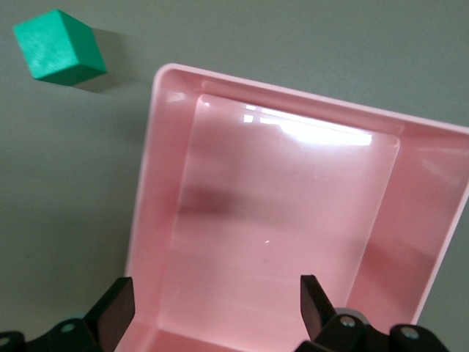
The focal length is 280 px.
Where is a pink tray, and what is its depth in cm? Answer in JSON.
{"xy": [271, 185], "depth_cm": 31.2}
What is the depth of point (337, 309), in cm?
33.2
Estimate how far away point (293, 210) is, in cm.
31.6
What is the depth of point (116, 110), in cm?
31.4
